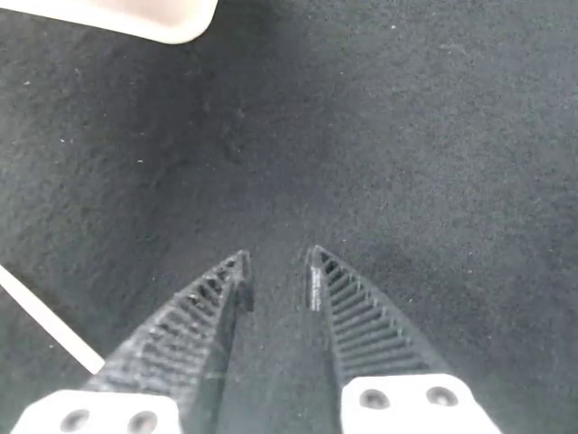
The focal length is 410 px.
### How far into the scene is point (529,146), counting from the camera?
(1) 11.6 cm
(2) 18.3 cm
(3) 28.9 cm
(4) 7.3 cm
(2)

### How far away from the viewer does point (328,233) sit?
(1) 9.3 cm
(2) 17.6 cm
(2)

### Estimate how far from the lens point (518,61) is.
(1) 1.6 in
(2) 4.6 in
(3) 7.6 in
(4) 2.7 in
(3)

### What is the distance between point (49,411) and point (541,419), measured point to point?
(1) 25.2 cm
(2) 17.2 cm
(2)

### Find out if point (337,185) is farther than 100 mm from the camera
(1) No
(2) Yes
(2)

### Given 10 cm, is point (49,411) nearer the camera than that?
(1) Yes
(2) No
(1)

